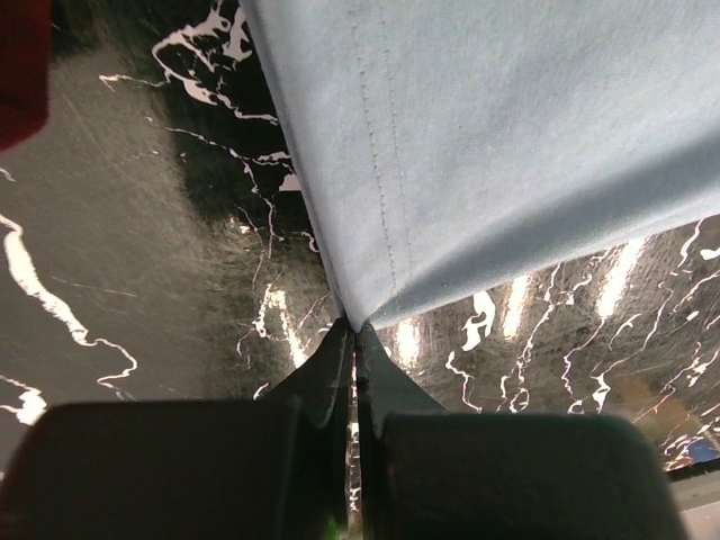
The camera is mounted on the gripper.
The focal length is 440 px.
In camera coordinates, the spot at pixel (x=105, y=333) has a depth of 14.6 centimeters.
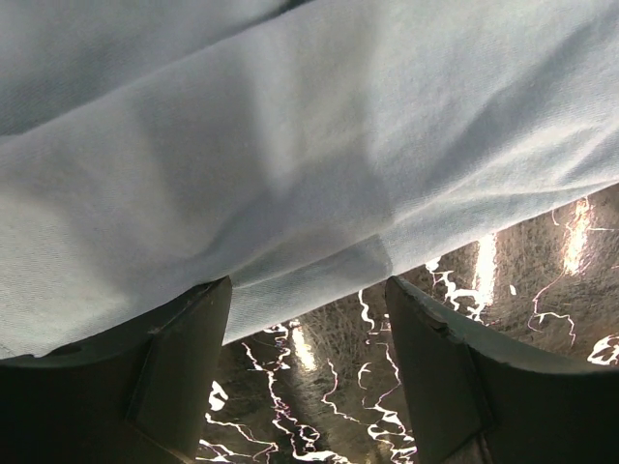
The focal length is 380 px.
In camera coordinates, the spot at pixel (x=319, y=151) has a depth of 12.3 centimeters.
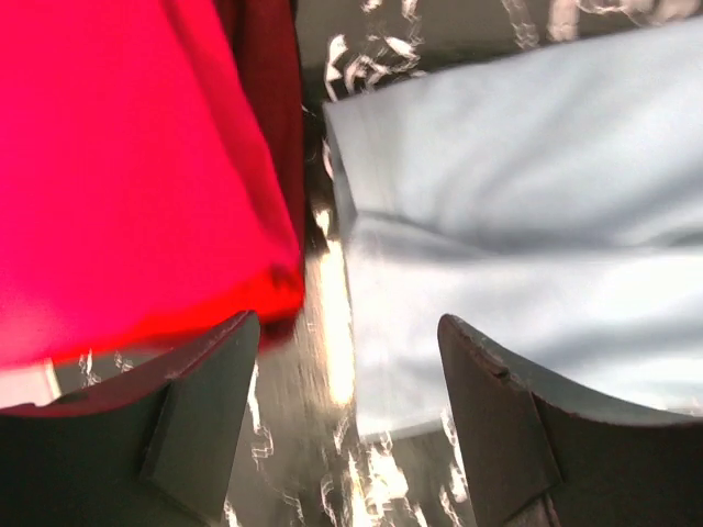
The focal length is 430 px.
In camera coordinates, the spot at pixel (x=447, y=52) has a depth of 21.7 centimeters.
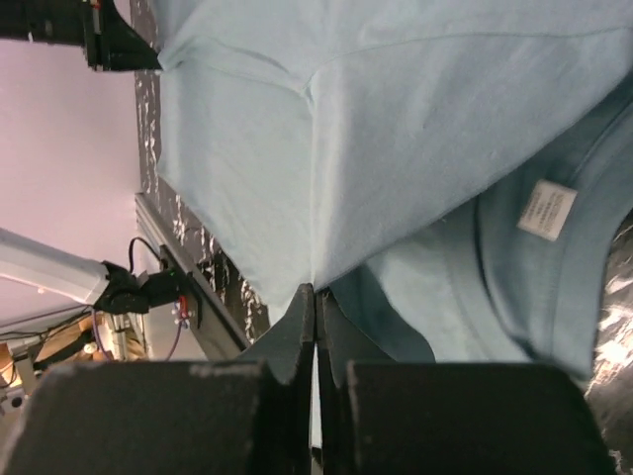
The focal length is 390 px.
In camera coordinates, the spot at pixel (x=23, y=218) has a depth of 80.2 centimeters.
